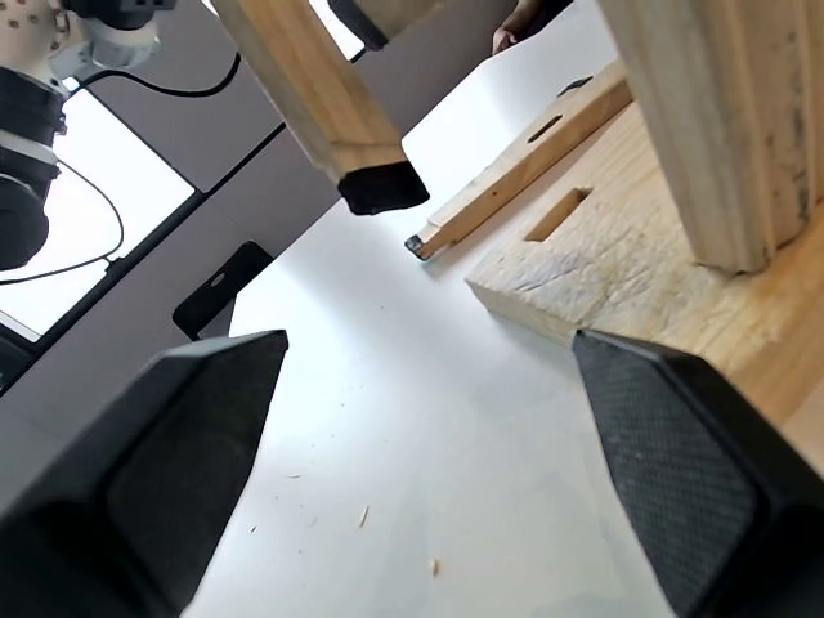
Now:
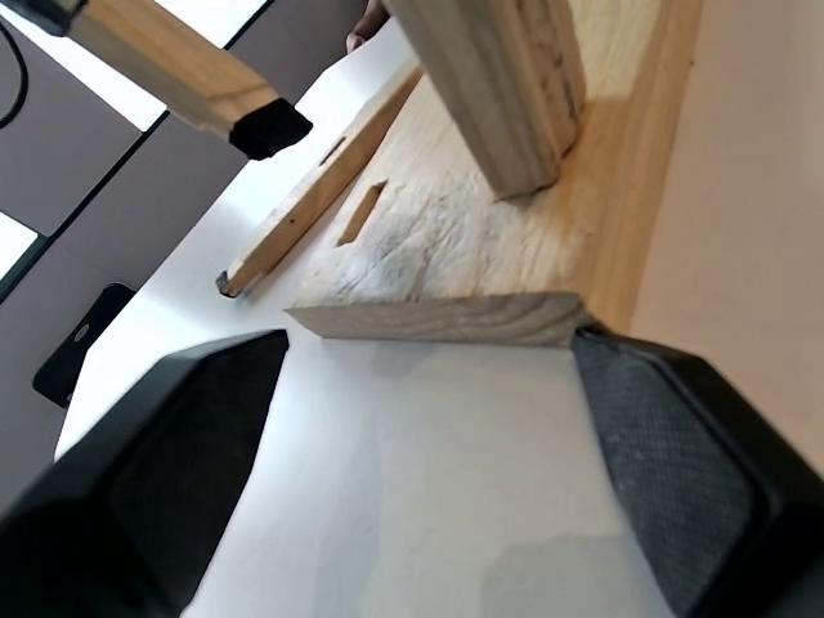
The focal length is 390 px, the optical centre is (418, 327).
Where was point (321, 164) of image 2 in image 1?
[531, 140]
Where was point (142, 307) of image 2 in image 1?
[294, 263]
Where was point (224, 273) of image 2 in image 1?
[415, 237]
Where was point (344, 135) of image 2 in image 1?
[560, 114]
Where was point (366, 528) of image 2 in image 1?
hidden
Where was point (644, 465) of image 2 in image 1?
on the gripper
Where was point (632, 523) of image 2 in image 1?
on the gripper
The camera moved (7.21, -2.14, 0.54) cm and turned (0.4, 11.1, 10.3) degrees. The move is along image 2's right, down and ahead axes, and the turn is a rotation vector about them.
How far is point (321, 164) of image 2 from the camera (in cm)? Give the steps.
Match in image 1: (531, 140)
Lens distortion: small
Without the rotation = (531, 140) rotated by (-0.4, -11.1, -10.3) degrees = (419, 138)
Parallax in x = 419 - 321 = 98 px
Pixels from centre = 419 - 418 = 1 px
Depth = (focal length · move right - pixels from centre · move ahead) / parallax = (390 · 7.21 - 1 · 0.54) / 98 = (2811.9 - 0.54) / 98 = 2811.36 / 98 = 28.7 cm
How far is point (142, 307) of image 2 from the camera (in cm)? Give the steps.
Match in image 1: (294, 263)
Lens distortion: small
Without the rotation = (294, 263) rotated by (-0.4, -11.1, -10.3) degrees = (194, 293)
Parallax in x = 194 - 142 = 52 px
Pixels from centre = 194 - 418 = -224 px
Depth = (focal length · move right - pixels from centre · move ahead) / parallax = (390 · 7.21 - (-224) · 0.54) / 52 = (2811.9 - (-120.96)) / 52 = 2932.86 / 52 = 56.4 cm
